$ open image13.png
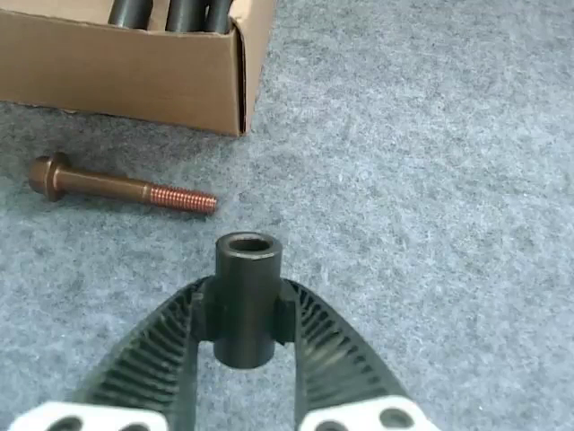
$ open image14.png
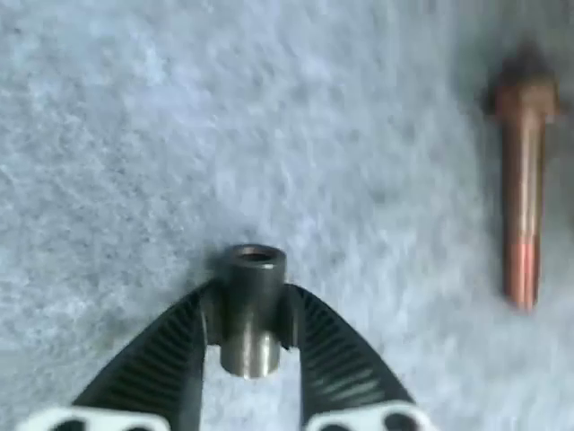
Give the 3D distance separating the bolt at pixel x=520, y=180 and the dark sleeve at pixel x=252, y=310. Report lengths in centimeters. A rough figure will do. About 9 cm.
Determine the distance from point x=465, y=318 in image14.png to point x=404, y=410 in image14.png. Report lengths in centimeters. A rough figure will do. About 8 cm.
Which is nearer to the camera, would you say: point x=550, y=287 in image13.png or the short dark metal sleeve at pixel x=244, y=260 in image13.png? The short dark metal sleeve at pixel x=244, y=260 in image13.png.
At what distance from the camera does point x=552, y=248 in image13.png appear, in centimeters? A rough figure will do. About 17 cm.
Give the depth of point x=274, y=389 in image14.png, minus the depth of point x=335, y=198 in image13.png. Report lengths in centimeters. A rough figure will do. -4 cm.
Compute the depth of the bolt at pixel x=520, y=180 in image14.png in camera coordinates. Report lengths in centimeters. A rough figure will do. About 13 cm.
